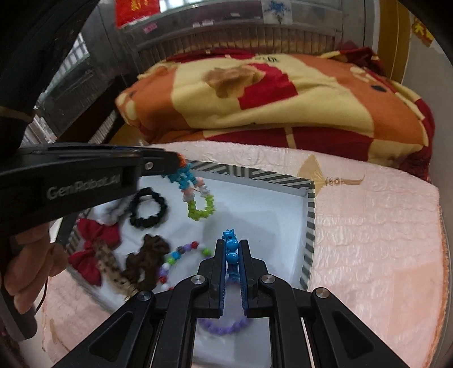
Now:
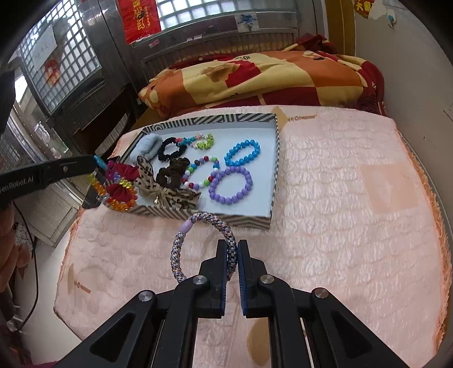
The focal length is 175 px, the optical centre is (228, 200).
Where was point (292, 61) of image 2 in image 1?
[345, 85]
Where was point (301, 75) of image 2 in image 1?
[360, 116]
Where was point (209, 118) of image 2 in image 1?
[205, 165]
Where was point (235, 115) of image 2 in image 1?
[247, 170]
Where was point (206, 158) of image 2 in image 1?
[194, 244]
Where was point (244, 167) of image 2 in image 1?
hidden
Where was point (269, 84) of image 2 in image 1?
[308, 119]
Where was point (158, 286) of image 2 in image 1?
out of view
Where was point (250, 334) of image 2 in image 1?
out of view
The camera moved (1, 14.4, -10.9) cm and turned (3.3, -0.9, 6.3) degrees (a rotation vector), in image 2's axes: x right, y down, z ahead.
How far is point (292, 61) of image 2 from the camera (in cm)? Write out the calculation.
Same point in image 1: (345, 85)
Lens distortion: too large to triangulate
Depth by eye: about 29.4 cm
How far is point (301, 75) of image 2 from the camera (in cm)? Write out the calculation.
Same point in image 1: (360, 116)
Lens distortion: too large to triangulate
Depth by eye: about 27.3 cm
